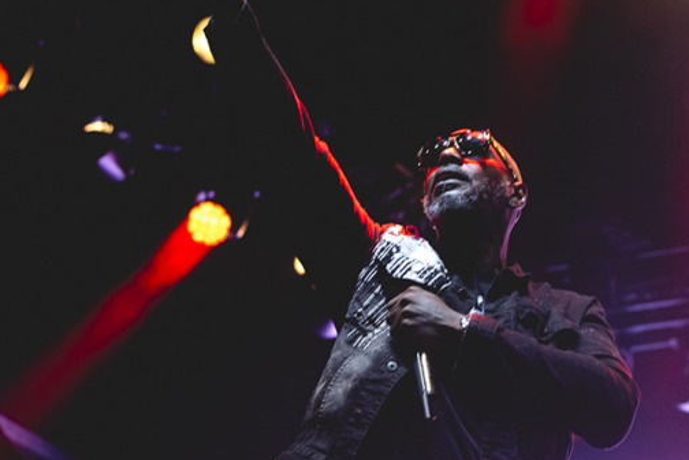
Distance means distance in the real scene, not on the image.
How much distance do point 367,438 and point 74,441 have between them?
16.4 feet

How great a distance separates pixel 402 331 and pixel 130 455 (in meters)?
5.12

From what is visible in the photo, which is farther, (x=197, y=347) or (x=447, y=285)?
(x=197, y=347)

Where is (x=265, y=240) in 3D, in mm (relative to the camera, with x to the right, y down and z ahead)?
(-399, 53, 5663)

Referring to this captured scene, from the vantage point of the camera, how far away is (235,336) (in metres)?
6.60

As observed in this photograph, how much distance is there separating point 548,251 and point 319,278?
4.64m

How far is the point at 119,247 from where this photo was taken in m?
6.21

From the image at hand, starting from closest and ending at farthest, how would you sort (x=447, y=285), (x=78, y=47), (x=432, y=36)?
(x=447, y=285), (x=78, y=47), (x=432, y=36)

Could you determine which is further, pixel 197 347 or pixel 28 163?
pixel 197 347

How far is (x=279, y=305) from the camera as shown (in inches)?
248

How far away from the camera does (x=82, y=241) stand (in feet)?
20.2

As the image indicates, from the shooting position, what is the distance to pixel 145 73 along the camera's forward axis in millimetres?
5027

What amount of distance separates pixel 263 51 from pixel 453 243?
1.67 feet

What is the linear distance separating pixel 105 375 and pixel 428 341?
507cm

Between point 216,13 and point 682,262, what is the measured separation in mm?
4591

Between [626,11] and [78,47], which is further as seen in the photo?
[626,11]

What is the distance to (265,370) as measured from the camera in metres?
6.71

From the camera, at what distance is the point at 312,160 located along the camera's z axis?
6.10 feet

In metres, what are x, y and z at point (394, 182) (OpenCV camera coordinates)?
(0.24, -0.23, 5.29)

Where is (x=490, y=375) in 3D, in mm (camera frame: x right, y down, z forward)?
(214, 214, 1595)

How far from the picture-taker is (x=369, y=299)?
6.09 ft

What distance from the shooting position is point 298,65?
560 cm

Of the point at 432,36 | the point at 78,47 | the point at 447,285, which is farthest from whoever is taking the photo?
the point at 432,36
